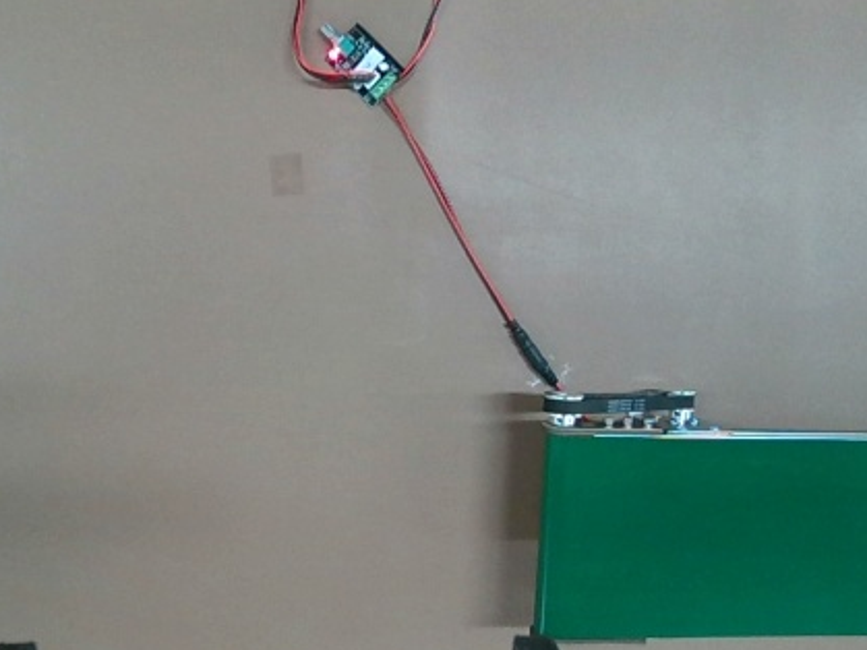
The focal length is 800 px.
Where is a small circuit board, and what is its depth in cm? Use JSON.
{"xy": [354, 50], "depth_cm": 57.7}
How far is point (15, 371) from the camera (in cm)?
59.5
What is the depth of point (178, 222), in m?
0.590
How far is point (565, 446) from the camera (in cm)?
55.8
